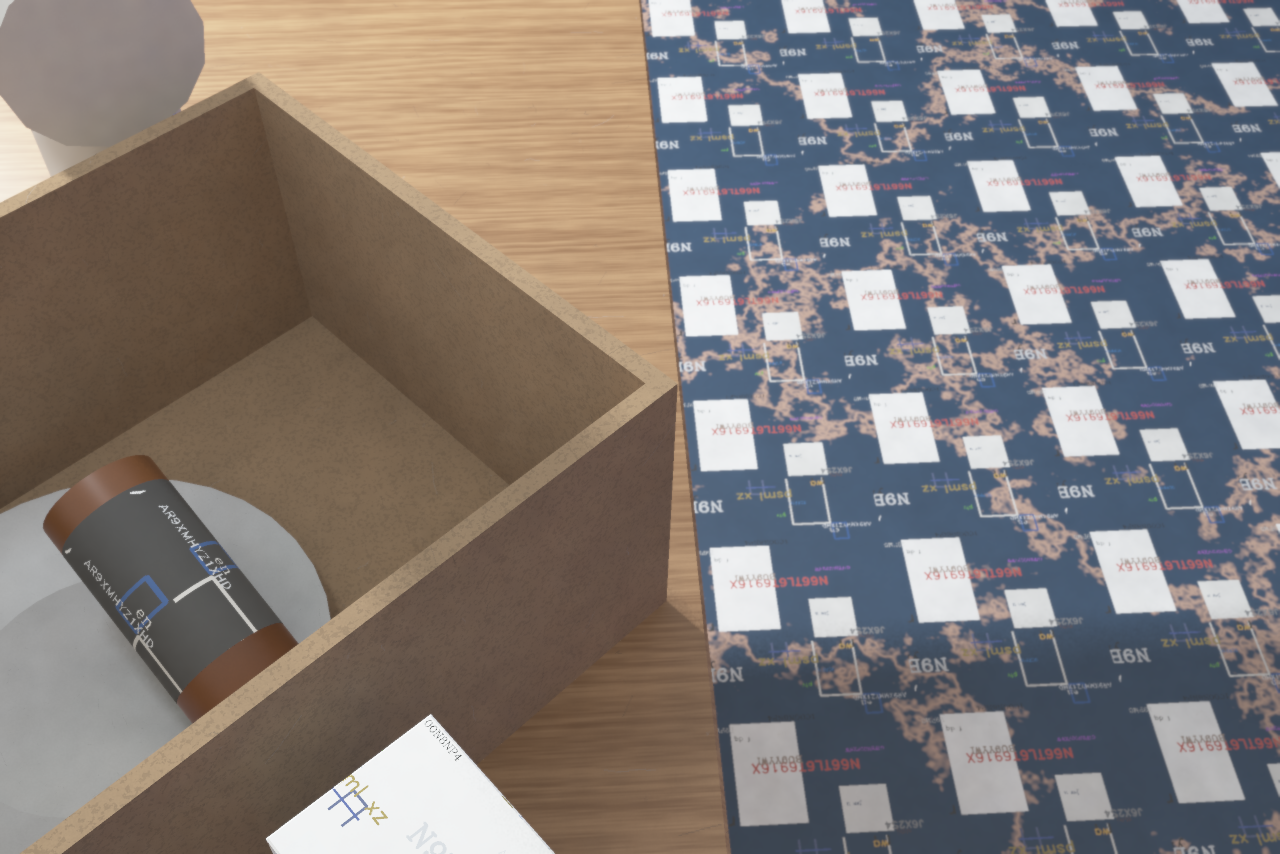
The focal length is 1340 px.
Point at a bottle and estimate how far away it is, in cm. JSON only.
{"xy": [166, 583], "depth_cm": 58.4}
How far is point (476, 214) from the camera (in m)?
0.876
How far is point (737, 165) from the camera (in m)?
1.908
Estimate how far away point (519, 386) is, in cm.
65.1
